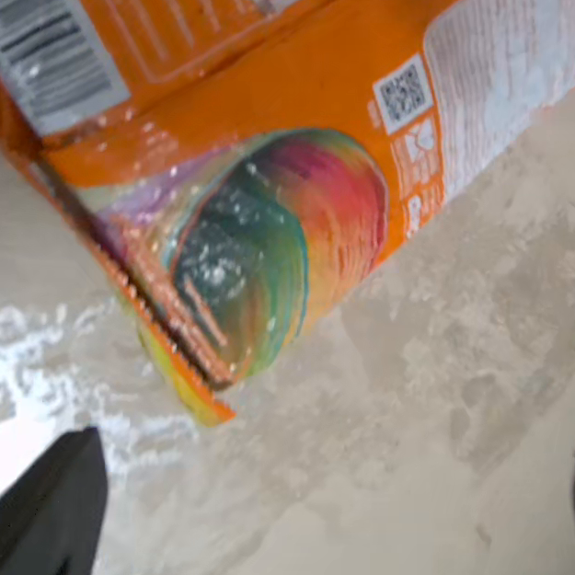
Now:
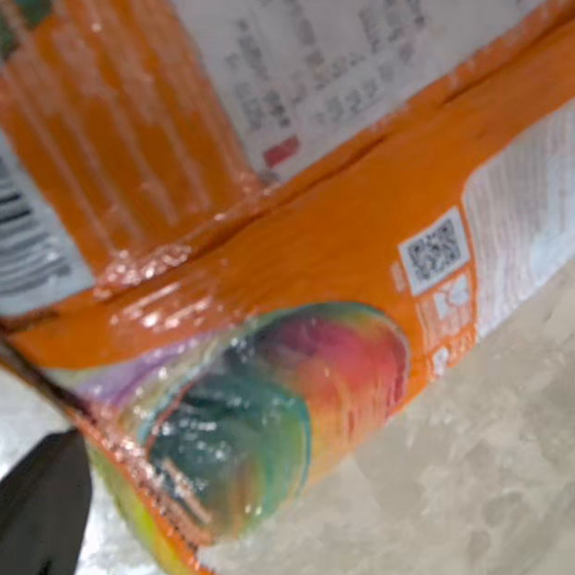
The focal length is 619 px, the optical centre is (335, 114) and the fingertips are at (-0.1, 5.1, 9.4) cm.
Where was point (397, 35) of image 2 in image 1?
out of view
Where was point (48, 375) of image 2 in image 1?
[80, 199]
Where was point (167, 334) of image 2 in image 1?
[188, 150]
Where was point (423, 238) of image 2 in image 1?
[392, 80]
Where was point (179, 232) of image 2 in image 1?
[196, 53]
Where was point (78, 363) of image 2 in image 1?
[114, 178]
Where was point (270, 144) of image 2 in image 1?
out of view
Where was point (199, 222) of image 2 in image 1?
[211, 44]
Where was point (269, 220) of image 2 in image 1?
[266, 46]
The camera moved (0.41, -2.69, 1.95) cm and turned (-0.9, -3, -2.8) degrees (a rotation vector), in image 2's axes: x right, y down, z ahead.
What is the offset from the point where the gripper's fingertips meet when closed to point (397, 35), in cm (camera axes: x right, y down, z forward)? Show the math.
Match in image 1: out of view, so can't triangulate
Depth by eye ≈ 8.5 cm
Right of the camera = (x - centre x) · depth / focal length = (397 - 335) · 8.5 / 619 = 0.9 cm
Down from the camera = (y - centre y) · depth / focal length = (35 - 114) · 8.5 / 619 = -1.1 cm
Offset = (right, down, depth) - fingertips = (0.9, -1.1, 8.5) - (-0.1, 5.1, 9.4) = (1.0, -6.2, -0.9) cm
If I closed now, would that point be between the fingertips? no
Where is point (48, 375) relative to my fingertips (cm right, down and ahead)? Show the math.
Match in image 1: (80, 199)
Lens distortion: small
Corrected for the turn = (80, 199) rotated by (0.9, 3, 2.8) degrees = (114, 176)
Shift in y = 176 - 375 = -199 px
Pixels from centre = 176 - 114 = 62 px
Depth = (focal length · move down - pixels from centre · move ahead) / shift = (619 · (-2.69) - 62 · 1.95) / (-199) = (-1665.11 - 120.9) / (-199) = -1786.01 / (-199) = 9.0 cm
Right of the camera ≈ -4.2 cm
Down from the camera ≈ 3.6 cm
Offset = (right, down, depth) - fingertips = (-4.2, 3.6, 9.0) - (-0.1, 5.1, 9.4) = (-4.1, -1.5, -0.4) cm
If I closed now, would that point be between the fingertips? maybe
